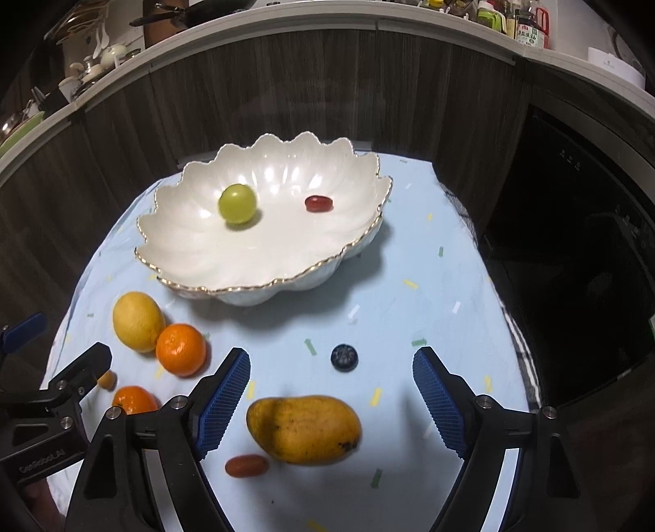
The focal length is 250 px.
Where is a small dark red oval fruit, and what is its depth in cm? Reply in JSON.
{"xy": [317, 204], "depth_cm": 29.2}
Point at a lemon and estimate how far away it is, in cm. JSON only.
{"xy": [139, 322], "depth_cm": 16.9}
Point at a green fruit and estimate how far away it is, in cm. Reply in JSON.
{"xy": [237, 204], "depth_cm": 26.0}
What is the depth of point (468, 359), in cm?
18.3
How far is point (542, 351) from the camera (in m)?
0.438
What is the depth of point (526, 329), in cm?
51.3
